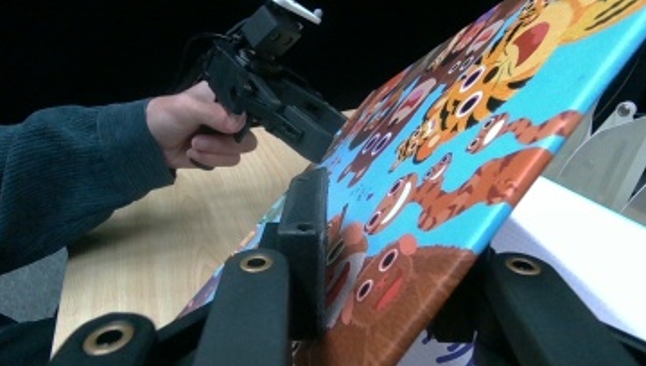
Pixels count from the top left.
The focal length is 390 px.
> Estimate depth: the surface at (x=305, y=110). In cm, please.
about 35.4 cm
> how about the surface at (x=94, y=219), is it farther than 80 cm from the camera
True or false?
false
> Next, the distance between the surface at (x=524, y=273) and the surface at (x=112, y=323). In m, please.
about 0.073 m
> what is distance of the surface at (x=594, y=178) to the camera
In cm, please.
about 35.3 cm
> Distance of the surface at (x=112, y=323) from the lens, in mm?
about 62 mm
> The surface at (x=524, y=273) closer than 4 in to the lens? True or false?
true
